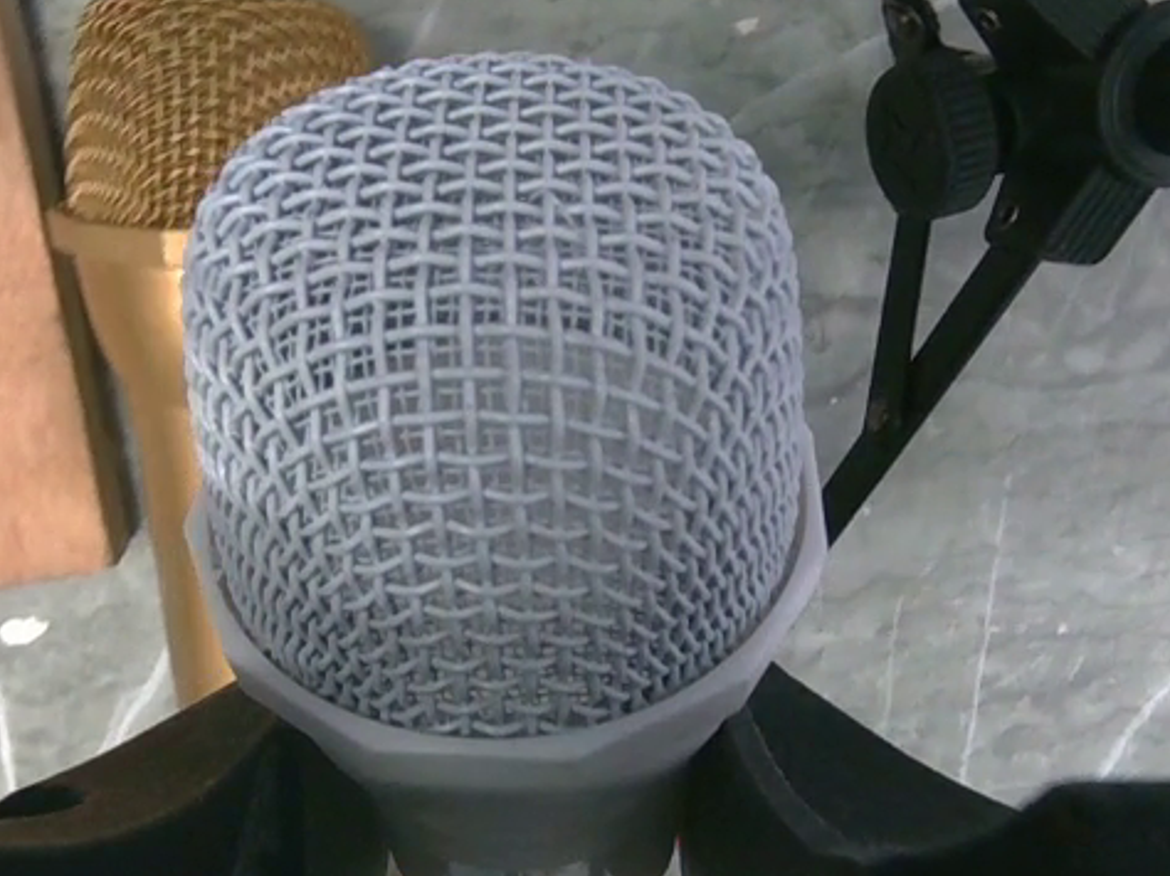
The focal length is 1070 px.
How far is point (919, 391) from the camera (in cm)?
17.3
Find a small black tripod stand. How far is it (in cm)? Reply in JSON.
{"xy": [1121, 90], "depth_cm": 13.1}
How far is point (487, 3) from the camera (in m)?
0.180
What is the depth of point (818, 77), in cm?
19.5
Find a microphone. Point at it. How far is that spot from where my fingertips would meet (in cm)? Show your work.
Where the fingertips would meet: pixel (536, 601), depth ≈ 14.9 cm
Microphone: pixel (509, 526), depth ≈ 7.2 cm
Forward = object depth - fingertip depth = 7.2 - 14.9 = -7.7 cm
Right of the fingertips ≈ 0.1 cm
Down from the fingertips ≈ -1.5 cm
Distance = √(forward² + right² + down²) = √((-7.7)² + 0.1² + (-1.5)²) = 7.8 cm
